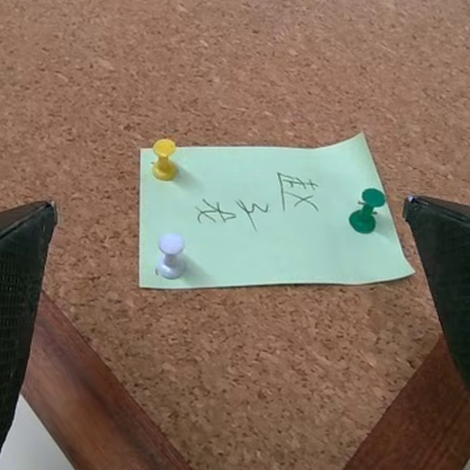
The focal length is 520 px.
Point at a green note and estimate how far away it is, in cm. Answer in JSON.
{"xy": [271, 225], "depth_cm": 15.2}
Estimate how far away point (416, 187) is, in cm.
16.6
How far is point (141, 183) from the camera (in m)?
0.161
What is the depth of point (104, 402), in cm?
11.8
